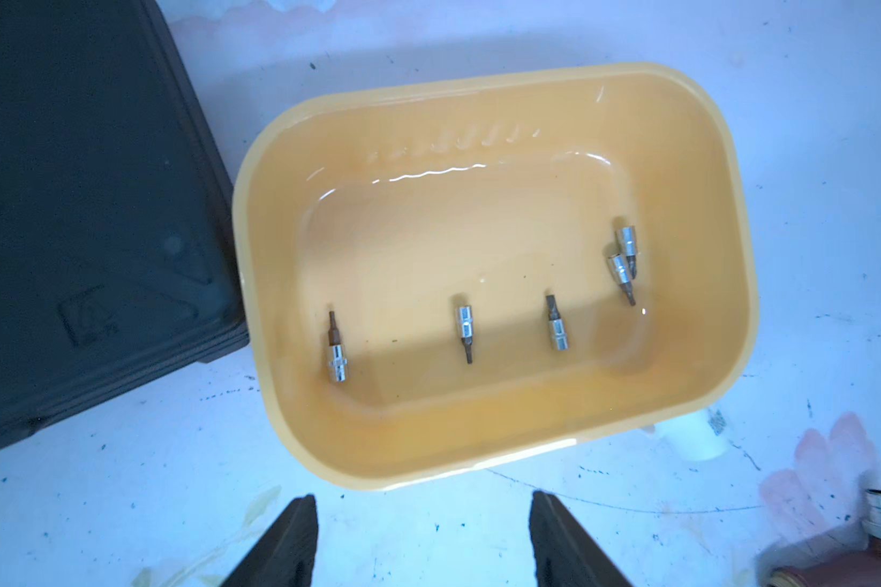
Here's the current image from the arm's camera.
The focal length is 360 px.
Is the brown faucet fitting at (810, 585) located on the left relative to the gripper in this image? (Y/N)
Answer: N
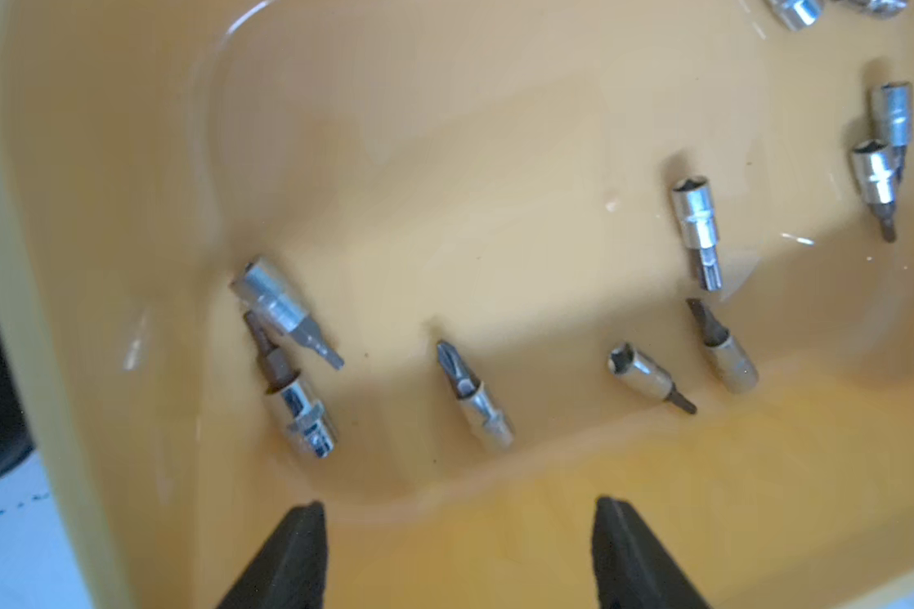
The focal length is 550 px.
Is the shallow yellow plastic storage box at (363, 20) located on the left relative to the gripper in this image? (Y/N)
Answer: Y
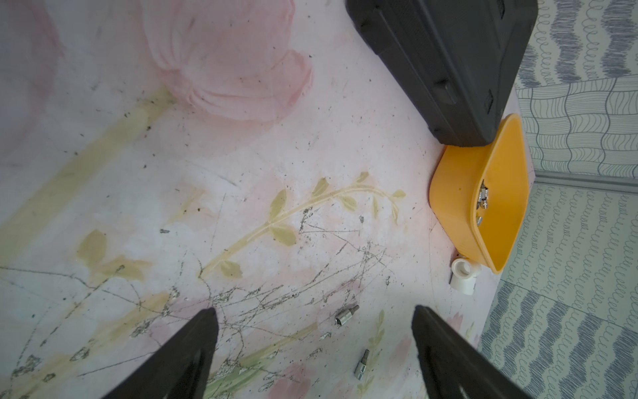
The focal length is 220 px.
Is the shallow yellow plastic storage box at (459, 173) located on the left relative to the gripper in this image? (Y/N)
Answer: N
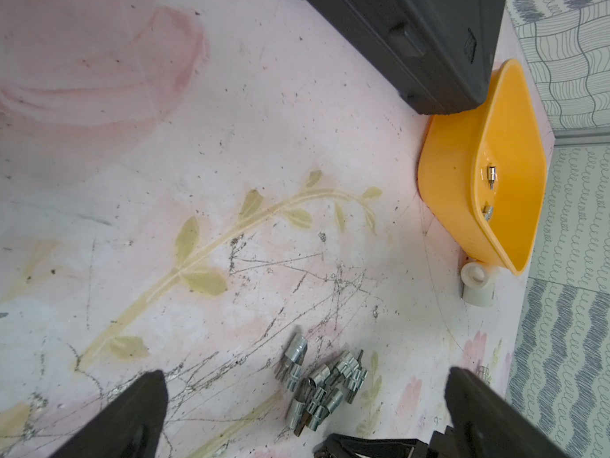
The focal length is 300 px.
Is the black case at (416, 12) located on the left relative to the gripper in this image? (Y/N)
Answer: N
